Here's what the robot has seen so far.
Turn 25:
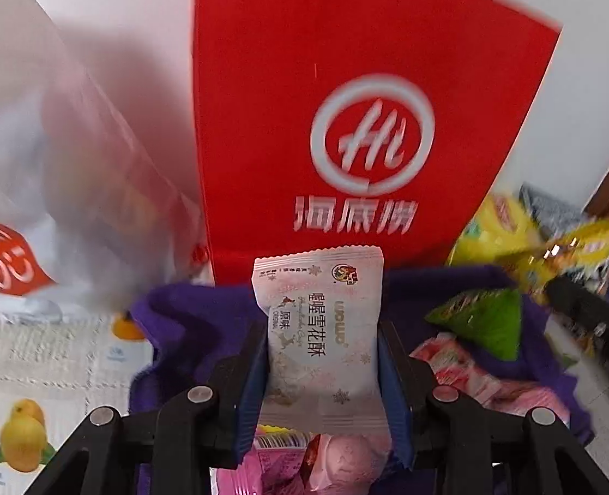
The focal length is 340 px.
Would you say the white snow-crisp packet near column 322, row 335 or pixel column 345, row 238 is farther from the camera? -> Pixel column 345, row 238, by depth.
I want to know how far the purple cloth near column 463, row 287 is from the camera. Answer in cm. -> About 30.0 cm.
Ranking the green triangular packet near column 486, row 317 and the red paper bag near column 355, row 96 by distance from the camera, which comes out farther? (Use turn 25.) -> The farther one is the green triangular packet.
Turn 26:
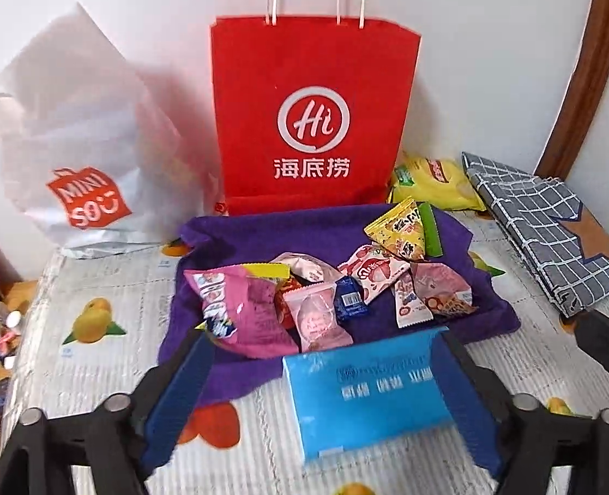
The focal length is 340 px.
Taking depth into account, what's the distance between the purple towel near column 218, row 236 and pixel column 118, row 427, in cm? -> Straight line: 36.4 cm.
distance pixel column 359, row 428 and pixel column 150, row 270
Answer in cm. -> Looks like 31.1 cm.
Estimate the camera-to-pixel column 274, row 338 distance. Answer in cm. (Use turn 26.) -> Estimated at 30.7 cm.
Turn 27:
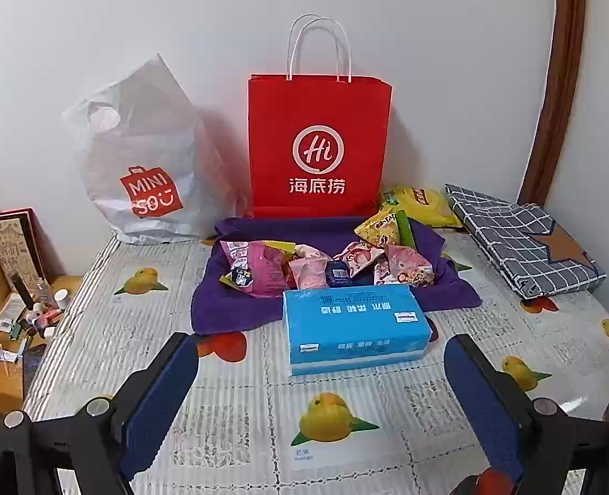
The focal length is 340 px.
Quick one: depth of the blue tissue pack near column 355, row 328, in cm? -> I'd say 33.8 cm.
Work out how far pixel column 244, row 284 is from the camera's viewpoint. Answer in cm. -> That's 43.3 cm.
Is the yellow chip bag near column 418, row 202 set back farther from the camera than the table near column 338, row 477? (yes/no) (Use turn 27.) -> yes
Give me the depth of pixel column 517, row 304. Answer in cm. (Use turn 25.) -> Its depth is about 23.4 cm.
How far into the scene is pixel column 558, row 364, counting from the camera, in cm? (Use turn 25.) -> About 22.6 cm.
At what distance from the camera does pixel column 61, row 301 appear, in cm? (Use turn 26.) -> About 34.7 cm from the camera.
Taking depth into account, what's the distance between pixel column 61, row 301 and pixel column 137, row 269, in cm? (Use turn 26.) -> I'd say 11.7 cm.
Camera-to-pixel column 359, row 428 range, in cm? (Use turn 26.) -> I'd say 21.9 cm.
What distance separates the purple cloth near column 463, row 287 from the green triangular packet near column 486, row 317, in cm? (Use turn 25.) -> Approximately 5.2 cm.
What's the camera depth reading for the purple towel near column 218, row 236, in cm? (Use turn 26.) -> 41.8 cm.
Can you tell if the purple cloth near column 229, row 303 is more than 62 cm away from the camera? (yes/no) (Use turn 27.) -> no
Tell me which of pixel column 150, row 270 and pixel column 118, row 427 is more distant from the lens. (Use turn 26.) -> Pixel column 150, row 270 lies farther out.
